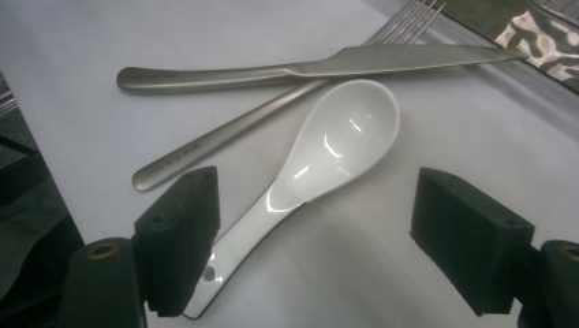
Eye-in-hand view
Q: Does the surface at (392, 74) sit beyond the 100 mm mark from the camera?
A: yes
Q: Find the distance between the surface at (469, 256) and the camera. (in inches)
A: 2.9 in
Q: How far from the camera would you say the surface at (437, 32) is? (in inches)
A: 7.3 in
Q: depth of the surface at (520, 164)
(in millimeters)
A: 147 mm
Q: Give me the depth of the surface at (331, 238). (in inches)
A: 5.4 in
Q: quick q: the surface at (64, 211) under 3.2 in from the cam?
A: no
